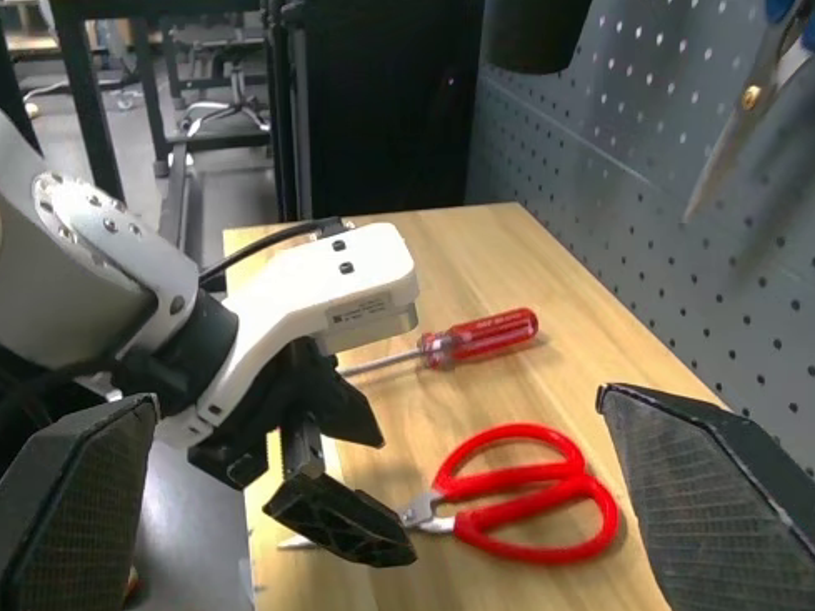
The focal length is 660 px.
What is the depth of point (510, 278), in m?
0.51
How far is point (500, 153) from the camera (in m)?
0.65
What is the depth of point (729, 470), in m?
0.07
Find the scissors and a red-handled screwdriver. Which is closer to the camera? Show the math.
Scissors: at (470, 526), depth ≈ 30.9 cm
Red-handled screwdriver: at (489, 335), depth ≈ 43.0 cm
Comparison: 30.9 < 43.0
Closer: scissors
